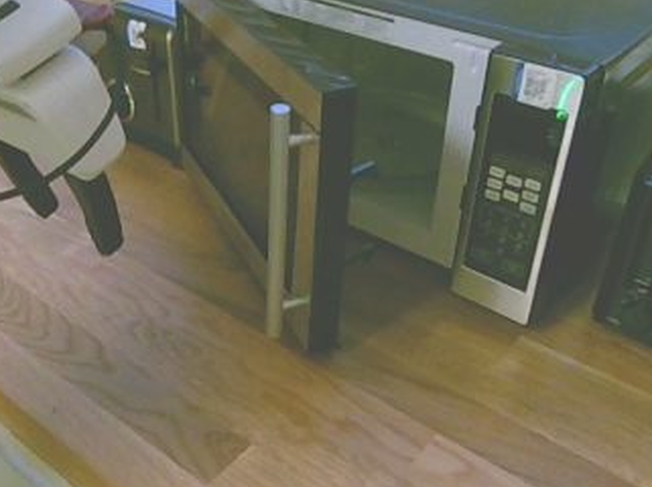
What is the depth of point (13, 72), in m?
0.451
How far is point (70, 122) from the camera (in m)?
0.474
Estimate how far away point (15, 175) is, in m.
0.620
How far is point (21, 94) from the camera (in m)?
0.463
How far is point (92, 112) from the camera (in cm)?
48.2
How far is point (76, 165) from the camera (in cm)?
49.0
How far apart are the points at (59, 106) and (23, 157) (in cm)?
16.5
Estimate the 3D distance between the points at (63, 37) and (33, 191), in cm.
20.0
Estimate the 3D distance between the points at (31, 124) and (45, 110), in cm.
4.4
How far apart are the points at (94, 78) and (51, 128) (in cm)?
4.0
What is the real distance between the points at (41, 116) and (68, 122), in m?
0.016
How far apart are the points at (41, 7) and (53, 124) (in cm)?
7.0
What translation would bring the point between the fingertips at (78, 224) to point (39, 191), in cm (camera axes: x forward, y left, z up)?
1.4, 3.3, 2.5
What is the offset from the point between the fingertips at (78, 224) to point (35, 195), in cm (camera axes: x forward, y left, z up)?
1.2, 3.6, 2.2
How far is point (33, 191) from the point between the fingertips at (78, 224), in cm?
4.6
